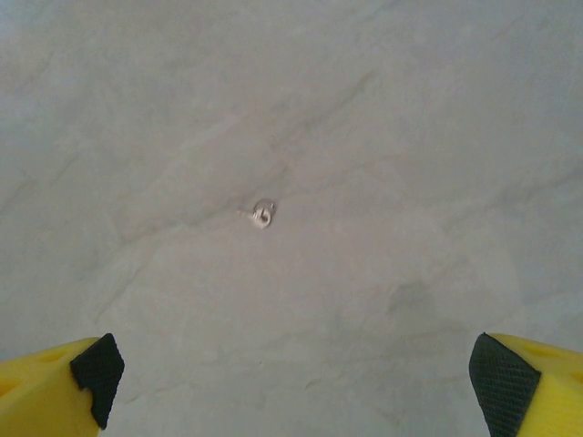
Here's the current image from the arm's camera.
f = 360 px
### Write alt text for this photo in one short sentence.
A tiny shiny metal object with a ring shape lies on a pale, marbled surface between the gripper's fingertips.

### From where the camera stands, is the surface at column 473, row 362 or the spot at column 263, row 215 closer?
surface at column 473, row 362

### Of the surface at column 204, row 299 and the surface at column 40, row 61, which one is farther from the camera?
surface at column 40, row 61

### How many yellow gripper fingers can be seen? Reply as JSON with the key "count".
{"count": 2}

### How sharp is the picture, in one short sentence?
The picture is a bit soft and grainy, with little fine detail.

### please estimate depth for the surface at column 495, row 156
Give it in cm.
22.7

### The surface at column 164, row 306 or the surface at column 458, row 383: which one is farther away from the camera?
surface at column 164, row 306

